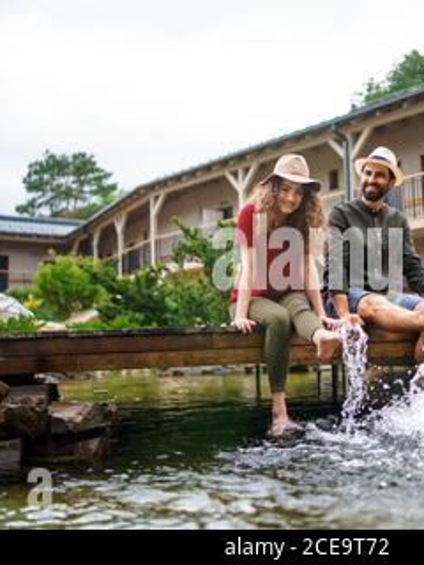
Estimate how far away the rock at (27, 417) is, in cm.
345.5
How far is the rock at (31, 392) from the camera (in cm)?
357.0
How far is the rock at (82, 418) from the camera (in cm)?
354.9
